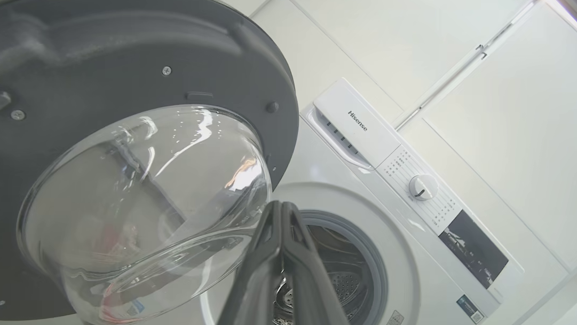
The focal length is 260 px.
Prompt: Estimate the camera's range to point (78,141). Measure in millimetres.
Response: 163 millimetres.

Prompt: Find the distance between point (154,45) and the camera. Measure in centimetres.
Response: 17 centimetres.

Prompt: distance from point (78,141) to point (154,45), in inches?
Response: 3 inches.

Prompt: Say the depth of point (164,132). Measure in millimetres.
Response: 195 millimetres.

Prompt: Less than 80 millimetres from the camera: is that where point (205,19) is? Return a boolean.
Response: False

